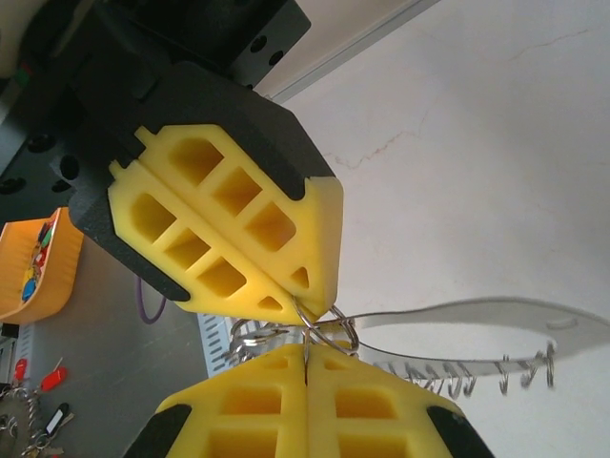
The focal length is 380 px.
Find out if the silver keys at (449, 381) is farther than 27 cm from the camera
Write 1 for yes and 0 for no.

1

Okay, point (472, 302) versus point (464, 71): which one's closer to the camera?

point (472, 302)

I want the one farther from the camera, point (141, 404) or point (67, 130).

point (141, 404)

In this picture, how far from the camera is point (555, 184)?

39.2 cm

please estimate depth for point (105, 172)

8.9 cm

Is point (277, 156) out past 20 cm from the camera? Write 1 for yes and 0 for no.

0

I need the actual distance from point (277, 156) to point (67, 130), not the on-screen one.

5.4 cm

